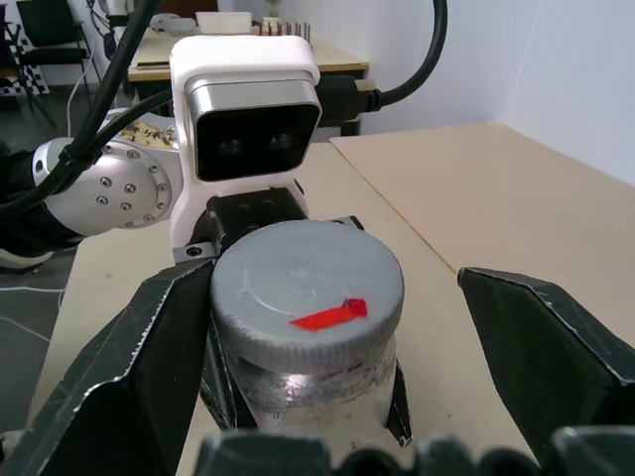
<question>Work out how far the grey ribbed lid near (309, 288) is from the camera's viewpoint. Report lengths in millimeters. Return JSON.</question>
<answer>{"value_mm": 90}</answer>
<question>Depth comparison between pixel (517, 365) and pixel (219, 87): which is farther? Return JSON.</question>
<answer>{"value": "pixel (219, 87)"}</answer>
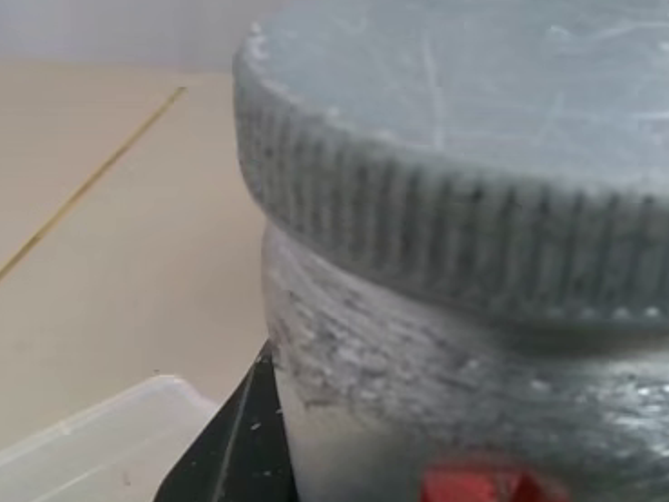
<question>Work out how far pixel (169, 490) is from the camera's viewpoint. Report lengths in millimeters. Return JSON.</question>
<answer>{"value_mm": 66}</answer>
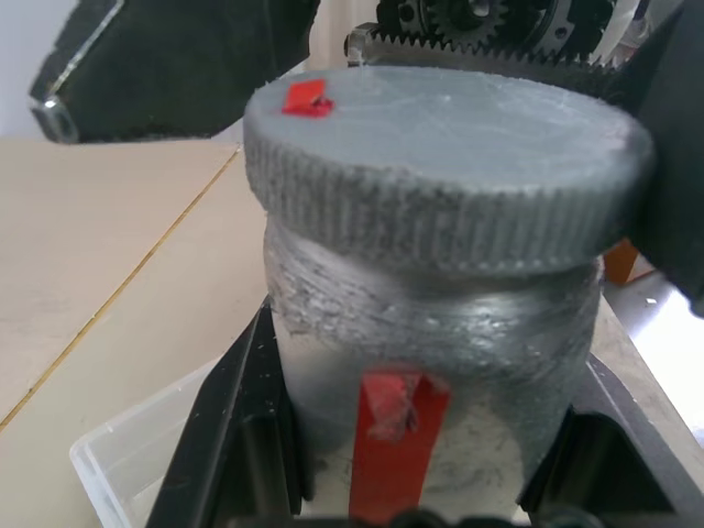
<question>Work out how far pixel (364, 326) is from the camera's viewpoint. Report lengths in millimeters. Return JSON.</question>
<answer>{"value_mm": 54}</answer>
